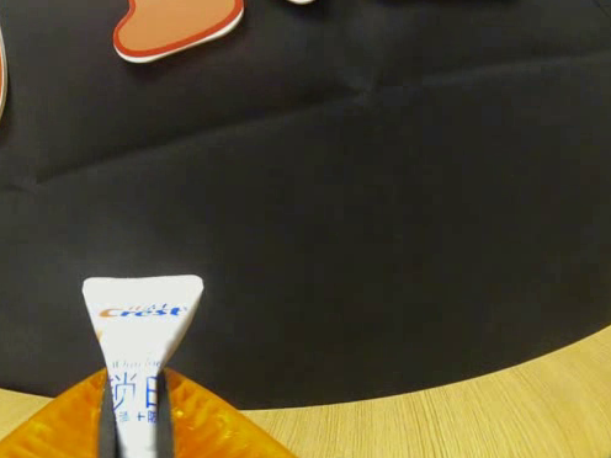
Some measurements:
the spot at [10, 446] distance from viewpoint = 0.067 metres.
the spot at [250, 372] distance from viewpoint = 0.347 metres.
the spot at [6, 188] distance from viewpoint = 0.324 metres.
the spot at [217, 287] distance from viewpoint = 0.325 metres.
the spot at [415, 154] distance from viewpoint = 0.280 metres.
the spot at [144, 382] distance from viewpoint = 0.119 metres.
